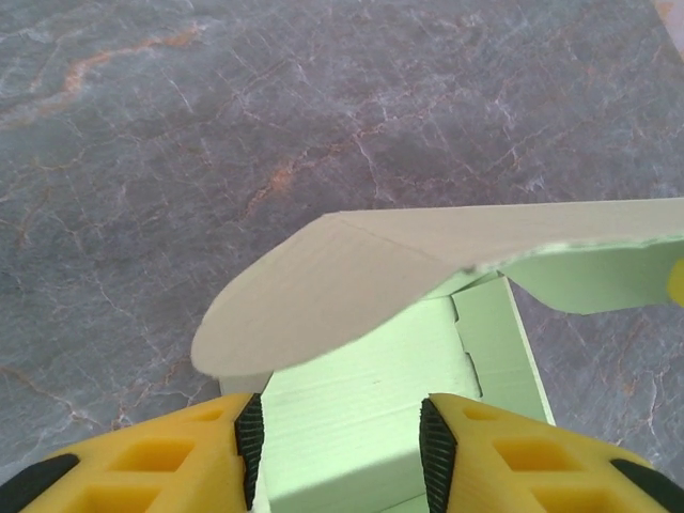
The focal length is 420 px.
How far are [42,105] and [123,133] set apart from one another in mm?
37

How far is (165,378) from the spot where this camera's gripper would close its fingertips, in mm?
122

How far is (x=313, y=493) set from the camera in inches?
7.64

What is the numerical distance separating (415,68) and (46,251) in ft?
0.87

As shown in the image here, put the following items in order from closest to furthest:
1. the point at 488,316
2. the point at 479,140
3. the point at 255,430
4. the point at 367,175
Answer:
the point at 255,430
the point at 488,316
the point at 367,175
the point at 479,140

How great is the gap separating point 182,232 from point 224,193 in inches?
1.23

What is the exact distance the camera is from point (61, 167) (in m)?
0.19

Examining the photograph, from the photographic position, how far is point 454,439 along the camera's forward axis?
2.75 inches

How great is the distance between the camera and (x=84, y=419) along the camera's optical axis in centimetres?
17.0

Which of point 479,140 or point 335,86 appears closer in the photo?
point 335,86

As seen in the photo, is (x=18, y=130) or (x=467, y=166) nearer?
(x=18, y=130)

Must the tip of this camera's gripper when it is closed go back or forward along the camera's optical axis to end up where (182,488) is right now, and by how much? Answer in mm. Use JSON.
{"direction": "back", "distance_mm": 38}

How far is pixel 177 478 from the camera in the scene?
0.06 m

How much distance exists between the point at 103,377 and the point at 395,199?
0.612 ft

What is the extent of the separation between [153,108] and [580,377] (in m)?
0.32

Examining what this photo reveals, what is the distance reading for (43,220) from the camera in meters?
0.18

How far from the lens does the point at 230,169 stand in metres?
0.23

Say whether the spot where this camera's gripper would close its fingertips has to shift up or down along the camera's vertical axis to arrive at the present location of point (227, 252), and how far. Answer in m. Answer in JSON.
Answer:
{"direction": "up", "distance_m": 0.037}

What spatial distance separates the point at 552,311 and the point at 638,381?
0.298 ft

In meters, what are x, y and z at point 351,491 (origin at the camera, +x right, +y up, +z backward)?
(0.007, -0.113, -0.201)

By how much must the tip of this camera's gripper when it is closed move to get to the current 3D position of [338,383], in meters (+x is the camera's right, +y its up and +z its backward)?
(0.000, -0.029, -0.120)

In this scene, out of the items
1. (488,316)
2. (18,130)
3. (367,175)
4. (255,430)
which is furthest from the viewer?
(367,175)

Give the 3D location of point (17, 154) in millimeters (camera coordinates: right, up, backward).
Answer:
(-145, 47, -189)

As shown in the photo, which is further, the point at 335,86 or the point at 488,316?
the point at 335,86

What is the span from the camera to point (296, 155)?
0.25 m

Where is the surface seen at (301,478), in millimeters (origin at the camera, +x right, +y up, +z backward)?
(-16, -102, -193)

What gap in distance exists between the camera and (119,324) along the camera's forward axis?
0.606 feet
